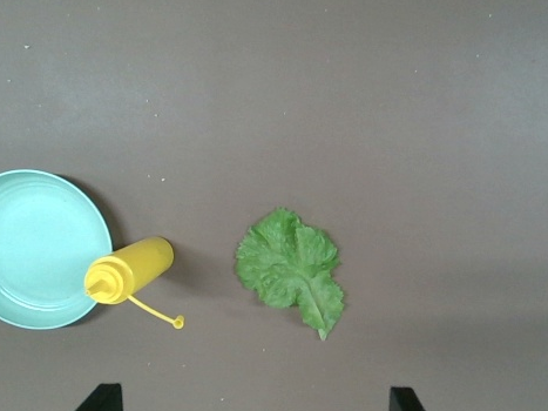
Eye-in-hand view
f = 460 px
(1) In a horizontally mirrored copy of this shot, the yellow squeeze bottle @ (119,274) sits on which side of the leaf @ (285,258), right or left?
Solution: right
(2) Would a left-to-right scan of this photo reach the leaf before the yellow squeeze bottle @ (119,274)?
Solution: no
